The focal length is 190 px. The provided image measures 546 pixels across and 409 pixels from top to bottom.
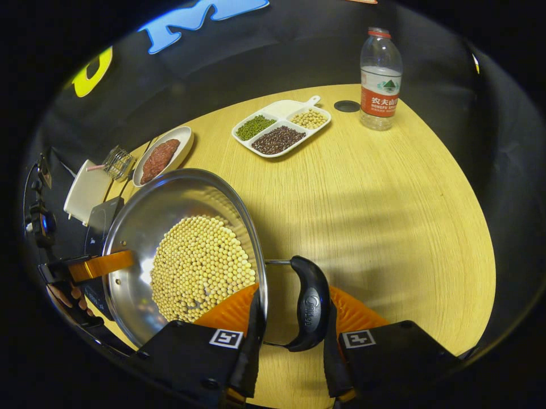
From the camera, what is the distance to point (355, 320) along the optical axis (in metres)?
0.07

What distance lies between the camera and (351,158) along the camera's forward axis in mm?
237

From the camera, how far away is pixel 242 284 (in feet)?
0.57

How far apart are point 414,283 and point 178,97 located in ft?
2.33

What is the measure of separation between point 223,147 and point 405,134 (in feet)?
1.13

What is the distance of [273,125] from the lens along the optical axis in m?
0.30

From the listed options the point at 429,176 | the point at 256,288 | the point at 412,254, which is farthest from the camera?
the point at 429,176

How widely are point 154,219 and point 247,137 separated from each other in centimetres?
22.4

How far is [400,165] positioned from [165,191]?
1.066ft

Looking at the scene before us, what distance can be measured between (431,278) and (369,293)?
0.08m

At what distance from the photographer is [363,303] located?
0.467 feet

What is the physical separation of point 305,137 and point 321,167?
6.4cm

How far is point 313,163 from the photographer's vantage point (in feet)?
0.83

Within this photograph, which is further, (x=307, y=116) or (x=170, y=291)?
(x=307, y=116)

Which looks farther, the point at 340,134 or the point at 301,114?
the point at 301,114

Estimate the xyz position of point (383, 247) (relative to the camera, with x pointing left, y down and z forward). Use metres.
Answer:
(-0.117, 0.053, 0.165)

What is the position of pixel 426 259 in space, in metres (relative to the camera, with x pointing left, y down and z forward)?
(-0.165, 0.068, 0.138)

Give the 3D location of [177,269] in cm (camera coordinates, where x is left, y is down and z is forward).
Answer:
(13.3, 9.8, 21.2)

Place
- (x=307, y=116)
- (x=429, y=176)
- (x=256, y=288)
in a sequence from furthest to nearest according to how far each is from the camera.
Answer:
(x=307, y=116) > (x=429, y=176) > (x=256, y=288)

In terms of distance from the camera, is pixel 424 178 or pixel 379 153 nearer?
pixel 424 178

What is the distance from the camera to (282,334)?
146mm

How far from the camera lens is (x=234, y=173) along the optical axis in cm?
29.4

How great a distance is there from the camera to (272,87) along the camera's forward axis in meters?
0.42
